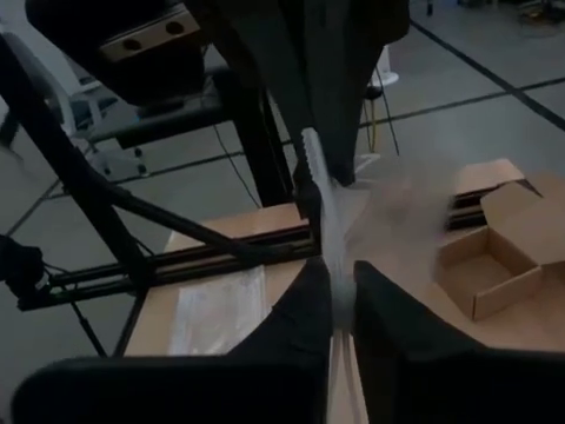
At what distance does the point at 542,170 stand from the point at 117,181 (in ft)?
8.861

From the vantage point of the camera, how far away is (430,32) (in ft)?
12.371

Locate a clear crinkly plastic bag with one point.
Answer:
(334, 212)

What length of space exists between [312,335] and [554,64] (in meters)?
3.301

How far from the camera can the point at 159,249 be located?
3.030ft

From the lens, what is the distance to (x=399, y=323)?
66mm

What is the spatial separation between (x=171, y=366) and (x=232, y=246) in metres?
0.657

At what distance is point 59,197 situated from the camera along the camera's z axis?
289.3 cm

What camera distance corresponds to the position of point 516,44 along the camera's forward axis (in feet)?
9.801

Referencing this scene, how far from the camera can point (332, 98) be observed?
0.346 feet

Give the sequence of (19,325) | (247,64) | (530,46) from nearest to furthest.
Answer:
(247,64) < (19,325) < (530,46)

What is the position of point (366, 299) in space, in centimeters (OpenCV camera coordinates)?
(1.7, 1.8, 7.8)

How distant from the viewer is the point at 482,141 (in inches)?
81.02

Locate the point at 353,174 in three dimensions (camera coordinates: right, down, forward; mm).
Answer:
(21, -11, 110)

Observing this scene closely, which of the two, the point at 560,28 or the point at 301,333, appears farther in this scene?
the point at 560,28

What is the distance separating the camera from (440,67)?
9.816ft

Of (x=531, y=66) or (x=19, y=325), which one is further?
(x=531, y=66)

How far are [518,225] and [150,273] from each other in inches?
25.05
